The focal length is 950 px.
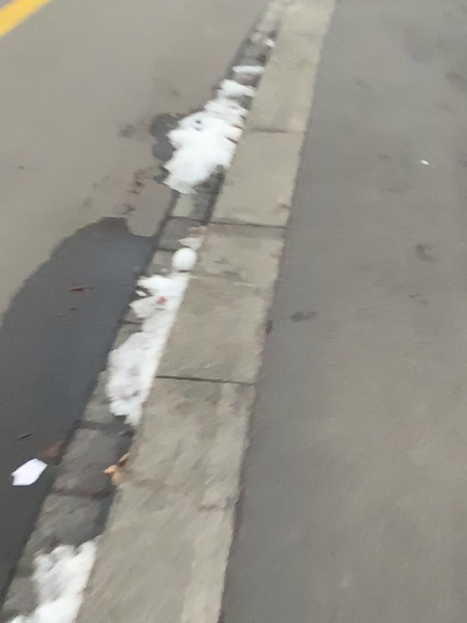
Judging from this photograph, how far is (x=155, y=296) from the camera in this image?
267cm

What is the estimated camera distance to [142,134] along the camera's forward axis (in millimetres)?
3693

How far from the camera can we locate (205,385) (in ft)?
7.08

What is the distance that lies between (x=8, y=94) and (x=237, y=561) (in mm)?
2807

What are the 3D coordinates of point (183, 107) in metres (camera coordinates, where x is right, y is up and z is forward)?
(-0.21, 0.85, 3.93)

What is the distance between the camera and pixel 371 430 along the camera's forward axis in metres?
2.03

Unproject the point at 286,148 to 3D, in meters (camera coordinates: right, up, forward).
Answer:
(0.19, 0.58, 3.37)

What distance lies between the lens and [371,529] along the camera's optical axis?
179cm

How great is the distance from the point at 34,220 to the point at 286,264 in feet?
2.95

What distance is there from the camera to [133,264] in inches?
111

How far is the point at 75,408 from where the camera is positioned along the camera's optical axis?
2236 millimetres

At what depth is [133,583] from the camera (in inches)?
66.1

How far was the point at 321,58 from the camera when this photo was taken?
424 centimetres

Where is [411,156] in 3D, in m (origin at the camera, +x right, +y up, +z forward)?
(0.63, 0.54, 3.30)
